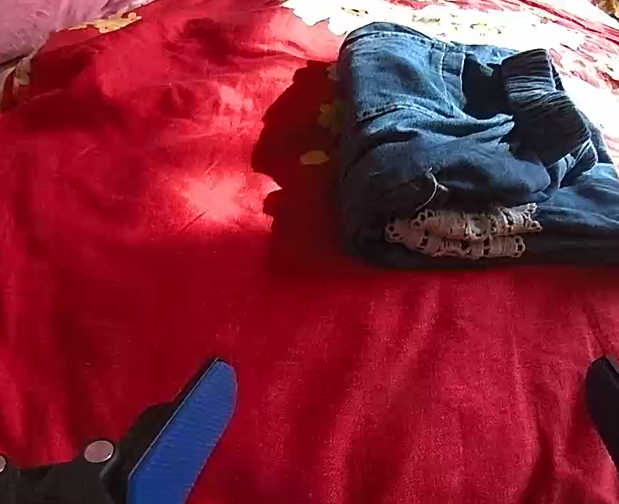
How far into the scene is the red floral blanket located at column 338, row 394, counting from the camera? [centimeters] No need to be exact. Digits only.
15
How far into the scene is the point at column 447, row 407, counting from the camera? [centimeters] No need to be exact. Digits only.
15
How far into the scene is the point at column 341, row 417, counting from the camera? [centimeters] No need to be exact. Digits only.
15
How far into the scene is the point at column 195, row 443, counting from the camera? [centimeters] No need to be exact. Digits only.
9
How far into the scene is the point at column 551, row 368, counting from the camera? [centimeters] No need to be exact. Digits only.
16
